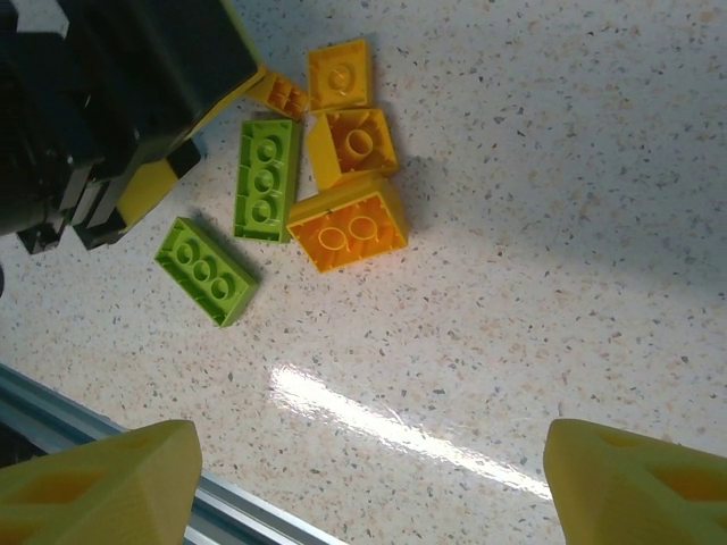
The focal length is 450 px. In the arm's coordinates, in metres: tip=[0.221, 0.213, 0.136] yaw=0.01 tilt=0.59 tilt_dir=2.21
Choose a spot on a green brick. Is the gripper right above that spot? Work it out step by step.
Green brick: at (218, 284)
Where the gripper would land: (469, 351)
Error right in the picture ≈ -0.139 m
Error up in the picture ≈ 0.032 m
Picture right, in the arm's axes = (cos(yaw), sin(yaw)) = (cos(0.01), sin(0.01)) = (1.000, 0.010)
Picture up, in the arm's axes = (-sin(yaw), cos(yaw)) = (-0.010, 1.000)
Move = error right * picture right + error up * picture up = -0.139 * (1.000, 0.010) + 0.032 * (-0.010, 1.000) = (-0.139, 0.031) m
New position = tip + move = (0.221, 0.213) + (-0.139, 0.031) = (0.082, 0.244) m
Length of the move = sqrt((-0.139)^2 + 0.031^2) = 0.142 m
Lined up (within 0.02 m)? 0.142 >= 0.02, so no
